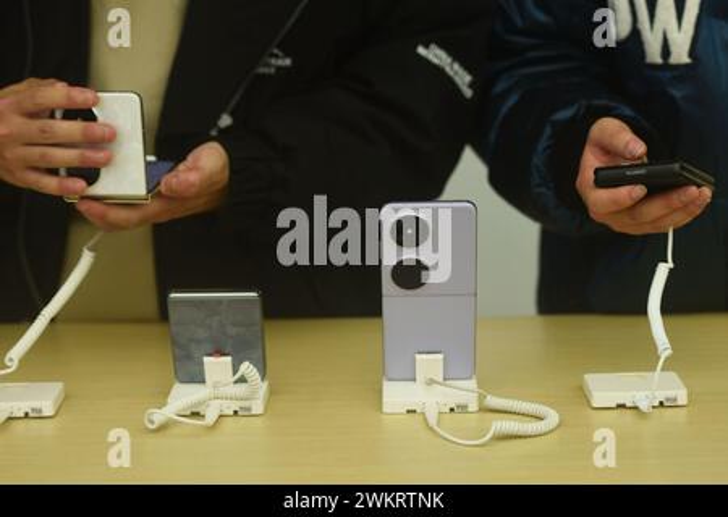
[request] 2.4 centimetres: is the coiled security cable located at (659,323) wider than that? True or false?
[reply] false
[request] Q: distance between the black phone in hand located at (652,176) and the coiled security cable located at (659,323) in cm? Round it.
[reply] about 14 centimetres
[request] Work out how far the black phone in hand located at (652,176) is from the camera's viewpoint. I need it in cm. Round it.
[reply] about 144 centimetres
[request] How far is the coiled security cable located at (659,323) from me, looking through this camera in cm? Round it.
[reply] about 149 centimetres
